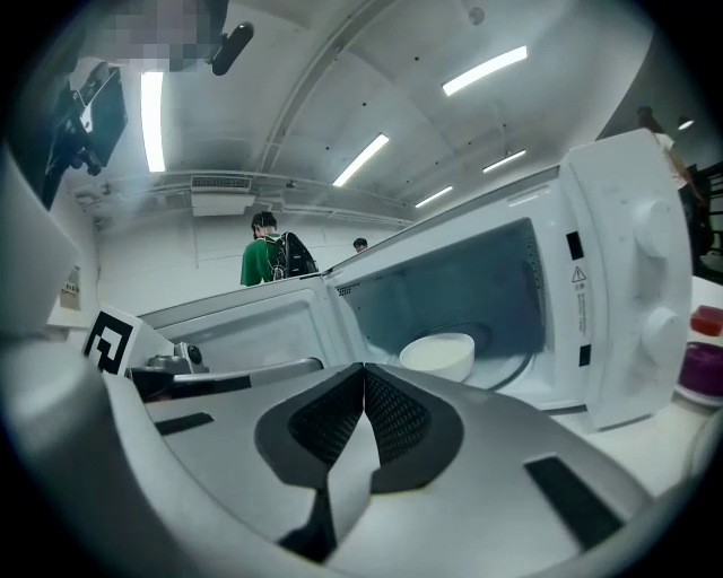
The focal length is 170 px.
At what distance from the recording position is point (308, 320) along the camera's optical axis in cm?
26.0

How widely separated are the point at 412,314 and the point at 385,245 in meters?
0.308

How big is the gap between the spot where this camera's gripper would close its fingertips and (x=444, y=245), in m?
0.139

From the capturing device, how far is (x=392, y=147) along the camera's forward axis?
9.862 feet

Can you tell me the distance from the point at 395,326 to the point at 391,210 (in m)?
5.271

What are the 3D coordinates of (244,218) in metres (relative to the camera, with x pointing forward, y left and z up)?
(2.688, 2.230, 1.249)

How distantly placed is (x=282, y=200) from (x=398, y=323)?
328.2 cm

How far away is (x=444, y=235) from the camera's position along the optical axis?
0.158 m

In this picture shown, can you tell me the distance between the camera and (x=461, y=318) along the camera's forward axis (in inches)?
15.35

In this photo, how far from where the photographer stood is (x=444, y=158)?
3.625 m

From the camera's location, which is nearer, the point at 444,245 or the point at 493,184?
the point at 444,245

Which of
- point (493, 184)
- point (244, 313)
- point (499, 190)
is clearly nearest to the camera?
point (499, 190)

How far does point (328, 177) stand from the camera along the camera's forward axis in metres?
3.368

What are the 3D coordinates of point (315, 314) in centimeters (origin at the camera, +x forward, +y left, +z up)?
(26.4, 7.7, -4.7)

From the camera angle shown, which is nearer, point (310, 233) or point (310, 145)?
point (310, 145)

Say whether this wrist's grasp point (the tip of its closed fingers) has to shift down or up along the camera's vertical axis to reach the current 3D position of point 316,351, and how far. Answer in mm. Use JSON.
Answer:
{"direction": "down", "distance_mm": 54}

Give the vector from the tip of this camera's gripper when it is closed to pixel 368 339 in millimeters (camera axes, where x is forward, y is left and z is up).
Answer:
(237, -18, -60)

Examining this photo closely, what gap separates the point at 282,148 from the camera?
2.241m

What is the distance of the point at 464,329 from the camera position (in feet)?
1.109

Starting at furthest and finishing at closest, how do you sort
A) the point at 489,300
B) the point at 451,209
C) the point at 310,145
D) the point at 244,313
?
the point at 310,145 > the point at 489,300 > the point at 244,313 > the point at 451,209

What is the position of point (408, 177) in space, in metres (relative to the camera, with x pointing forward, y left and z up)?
(4.249, -1.260, 3.025)

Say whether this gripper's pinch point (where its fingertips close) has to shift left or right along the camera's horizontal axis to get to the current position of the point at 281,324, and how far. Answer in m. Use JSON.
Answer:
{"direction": "left", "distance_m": 0.113}

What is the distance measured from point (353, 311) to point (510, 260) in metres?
0.349

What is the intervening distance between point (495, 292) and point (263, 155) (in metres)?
3.267

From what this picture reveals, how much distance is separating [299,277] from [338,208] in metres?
3.902

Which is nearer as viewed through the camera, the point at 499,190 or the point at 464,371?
the point at 499,190

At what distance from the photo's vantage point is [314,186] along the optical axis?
327.6 cm
